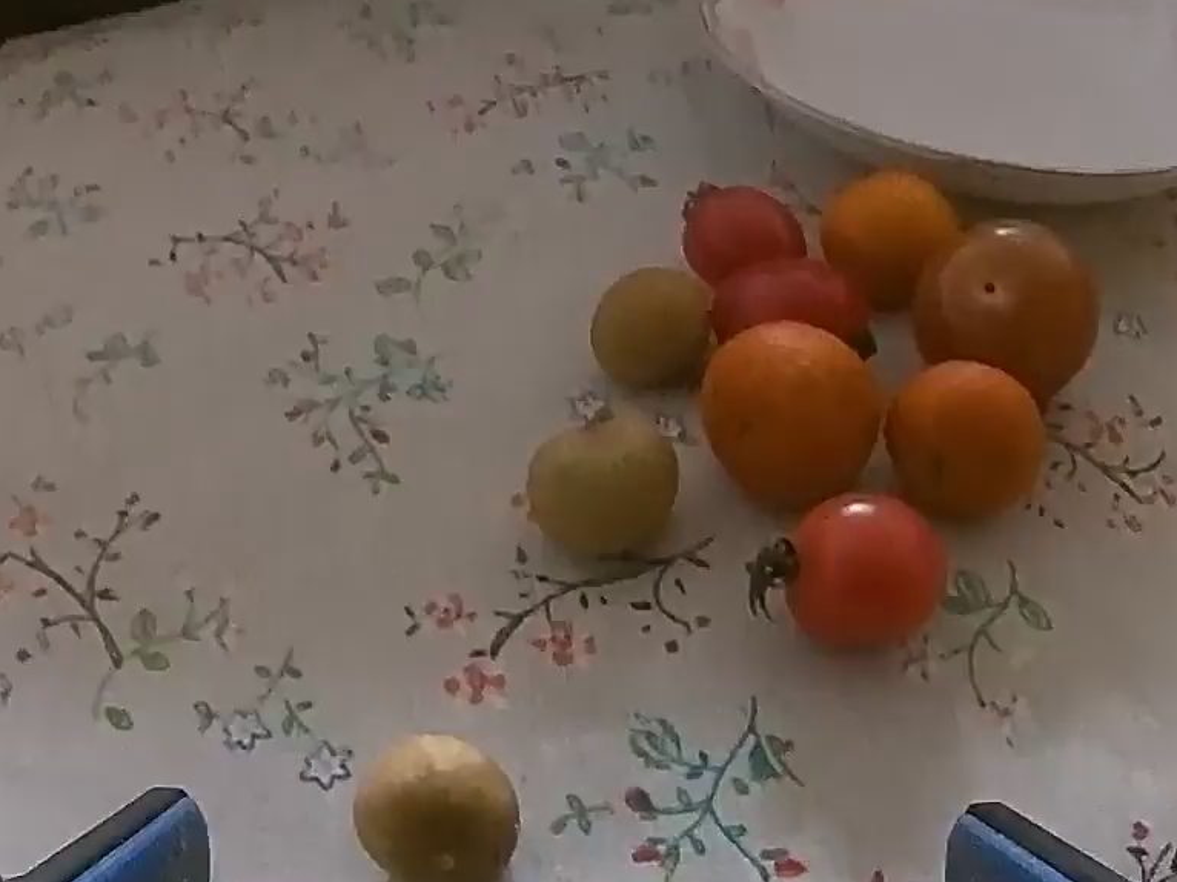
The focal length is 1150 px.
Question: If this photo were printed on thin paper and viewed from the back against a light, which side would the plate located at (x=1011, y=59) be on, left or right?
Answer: left

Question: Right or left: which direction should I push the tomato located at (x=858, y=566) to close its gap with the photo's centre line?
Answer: left

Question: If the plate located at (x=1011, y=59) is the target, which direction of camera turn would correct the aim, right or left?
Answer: right

